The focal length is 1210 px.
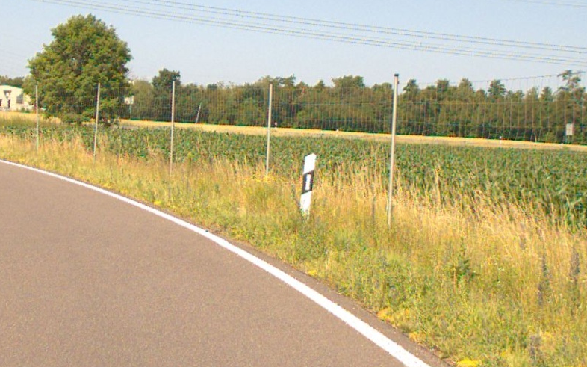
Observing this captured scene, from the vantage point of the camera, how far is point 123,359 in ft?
25.0

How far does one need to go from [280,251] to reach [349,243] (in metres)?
0.85

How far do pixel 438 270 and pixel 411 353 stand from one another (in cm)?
234

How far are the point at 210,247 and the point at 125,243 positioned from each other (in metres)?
1.05

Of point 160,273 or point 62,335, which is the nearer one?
point 62,335

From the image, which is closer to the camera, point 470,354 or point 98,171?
point 470,354

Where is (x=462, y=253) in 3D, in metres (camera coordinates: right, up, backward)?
(1.51, -0.60, -11.06)

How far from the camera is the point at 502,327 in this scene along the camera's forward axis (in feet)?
26.4

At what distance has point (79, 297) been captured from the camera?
10.2 meters

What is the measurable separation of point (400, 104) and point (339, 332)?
5.76 meters

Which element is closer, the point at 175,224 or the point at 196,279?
the point at 196,279

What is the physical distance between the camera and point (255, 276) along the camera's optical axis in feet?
38.0

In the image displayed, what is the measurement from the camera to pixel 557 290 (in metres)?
9.89

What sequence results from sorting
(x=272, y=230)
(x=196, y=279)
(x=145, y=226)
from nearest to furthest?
(x=196, y=279), (x=272, y=230), (x=145, y=226)

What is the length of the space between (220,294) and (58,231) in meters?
5.44

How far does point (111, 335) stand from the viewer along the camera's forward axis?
27.8ft

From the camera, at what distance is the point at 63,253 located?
13149 mm

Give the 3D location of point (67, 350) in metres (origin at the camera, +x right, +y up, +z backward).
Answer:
(-1.48, -1.05, -7.88)

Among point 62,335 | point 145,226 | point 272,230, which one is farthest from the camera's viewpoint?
point 145,226

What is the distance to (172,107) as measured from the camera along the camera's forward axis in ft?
76.7

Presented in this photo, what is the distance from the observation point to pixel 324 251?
1269cm

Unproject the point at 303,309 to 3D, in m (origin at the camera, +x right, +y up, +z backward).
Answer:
(0.07, -0.94, -9.56)

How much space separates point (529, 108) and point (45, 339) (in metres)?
4.79
